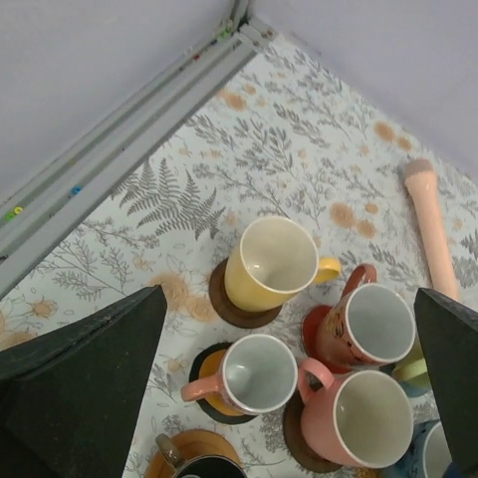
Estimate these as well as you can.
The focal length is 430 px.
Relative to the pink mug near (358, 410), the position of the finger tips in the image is higher.
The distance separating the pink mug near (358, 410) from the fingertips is 34.8 cm.
